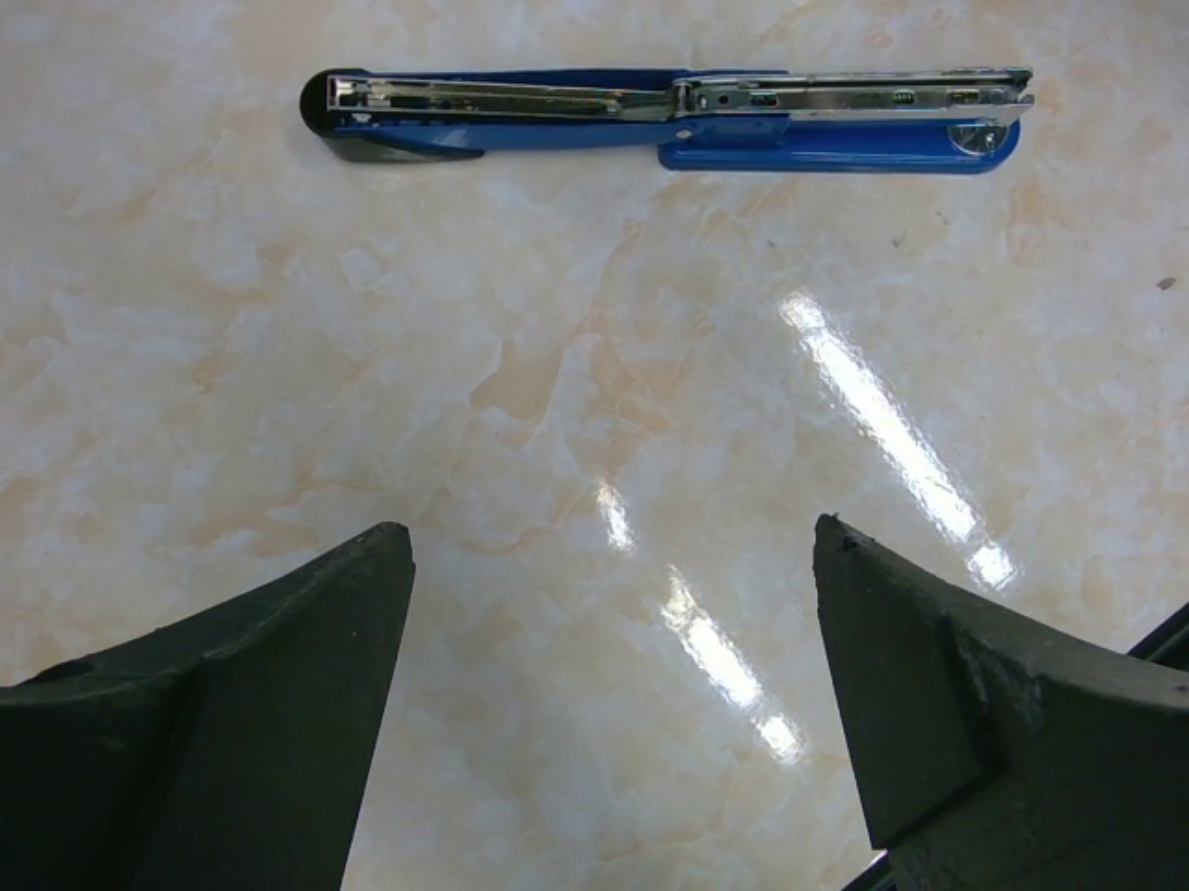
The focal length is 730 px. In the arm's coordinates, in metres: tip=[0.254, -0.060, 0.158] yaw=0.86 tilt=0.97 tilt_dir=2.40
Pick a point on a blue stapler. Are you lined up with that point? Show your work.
Blue stapler: at (922, 121)
Where the gripper would land if lowered vertically: (599, 528)
Error right in the image ≈ 0.130 m
Error up in the image ≈ 0.162 m
Image right, in the arm's axes = (cos(yaw), sin(yaw)) = (cos(0.86), sin(0.86)) = (0.652, 0.758)
Image up, in the arm's axes = (-sin(yaw), cos(yaw)) = (-0.758, 0.652)
Move = error right · image right + error up · image up = 0.130 · (0.652, 0.758) + 0.162 · (-0.758, 0.652) = (-0.038, 0.204) m
New position = tip + move = (0.254, -0.060) + (-0.038, 0.204) = (0.216, 0.144) m
Distance to move = √((-0.038)² + 0.204²) = 0.208 m
Lined up (within 0.02 m)? 0.208 ≥ 0.02, so no
